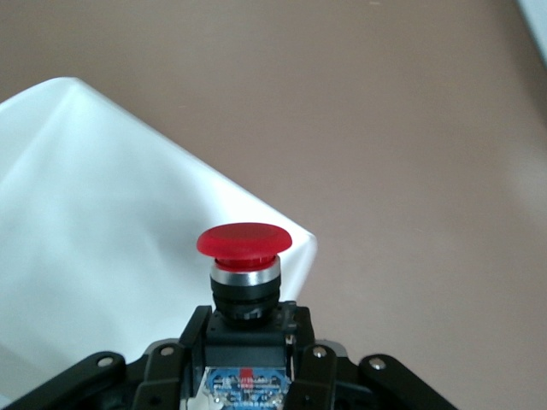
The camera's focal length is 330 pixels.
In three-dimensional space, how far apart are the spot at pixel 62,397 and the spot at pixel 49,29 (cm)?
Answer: They're about 49.9 cm apart.
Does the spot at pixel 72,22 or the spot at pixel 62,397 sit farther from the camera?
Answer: It would be the spot at pixel 72,22.
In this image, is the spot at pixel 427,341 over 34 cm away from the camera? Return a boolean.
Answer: true
